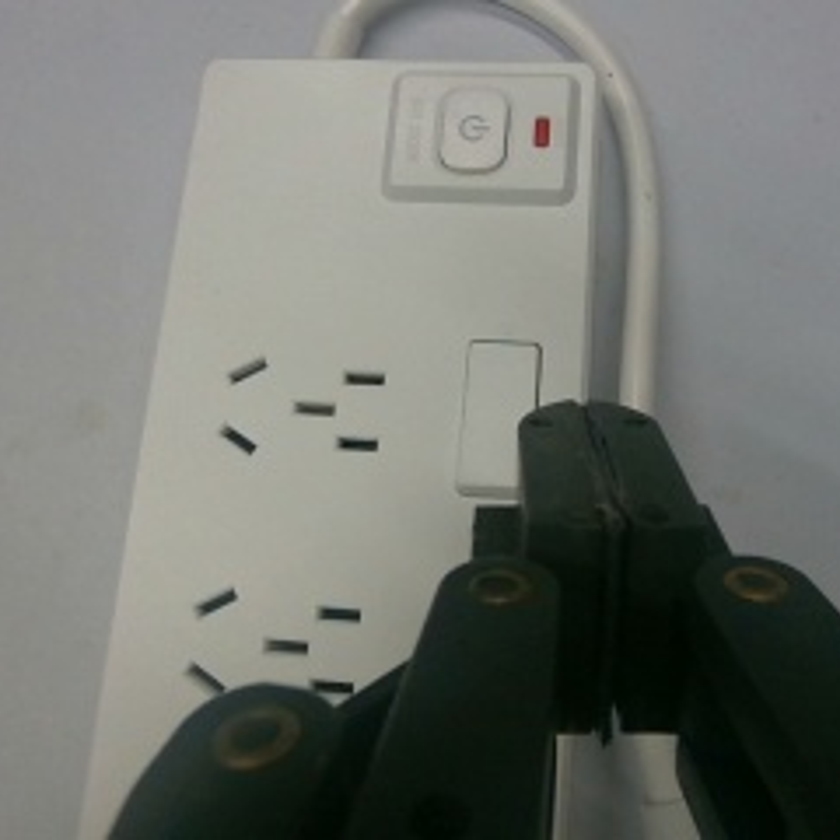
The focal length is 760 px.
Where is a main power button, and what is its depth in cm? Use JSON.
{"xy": [470, 134], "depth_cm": 15.1}
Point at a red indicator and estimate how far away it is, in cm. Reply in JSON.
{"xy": [540, 127], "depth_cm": 15.1}
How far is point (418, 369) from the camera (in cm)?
14.5
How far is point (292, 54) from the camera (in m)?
0.190
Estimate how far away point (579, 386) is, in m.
0.143
